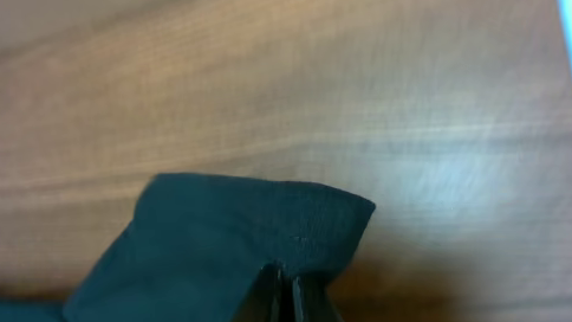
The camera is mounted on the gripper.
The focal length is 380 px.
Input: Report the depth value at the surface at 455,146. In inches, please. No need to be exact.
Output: 9
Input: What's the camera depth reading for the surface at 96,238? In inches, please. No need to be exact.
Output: 13
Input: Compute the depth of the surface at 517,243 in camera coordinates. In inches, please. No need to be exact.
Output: 9
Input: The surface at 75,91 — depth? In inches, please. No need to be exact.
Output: 15
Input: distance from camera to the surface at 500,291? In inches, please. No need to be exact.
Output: 8
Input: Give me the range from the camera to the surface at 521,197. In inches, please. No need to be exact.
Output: 9
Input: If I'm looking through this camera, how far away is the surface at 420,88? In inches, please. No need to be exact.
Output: 10
